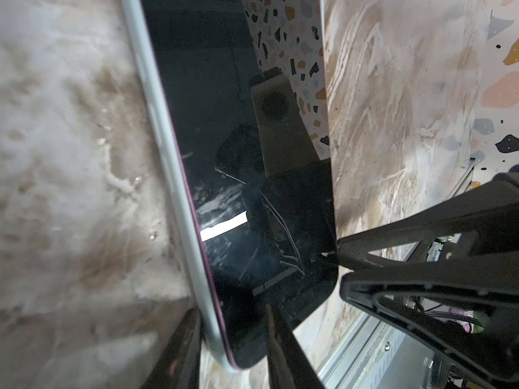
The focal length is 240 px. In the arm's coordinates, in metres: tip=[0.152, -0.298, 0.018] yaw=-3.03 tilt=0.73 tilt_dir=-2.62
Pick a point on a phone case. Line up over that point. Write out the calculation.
Phone case: at (167, 147)
Going straight down, the gripper lands at: (230, 325)
Offset right in the picture ≈ -0.019 m
Offset up in the picture ≈ 0.065 m
Picture right, in the arm's axes = (cos(yaw), sin(yaw)) = (cos(-3.03), sin(-3.03)) = (-0.994, -0.111)
Picture up, in the arm's axes = (-sin(yaw), cos(yaw)) = (0.111, -0.994)
Move = offset right × picture right + offset up × picture up = -0.019 × (-0.994, -0.111) + 0.065 × (0.111, -0.994) = (0.026, -0.063) m
Target = tip + move = (0.152, -0.298) + (0.026, -0.063) = (0.178, -0.361) m
Distance to move = √(0.026² + (-0.063)²) = 0.068 m
Lined up before moving (within 0.02 m)? 0.068 ≥ 0.02, so no
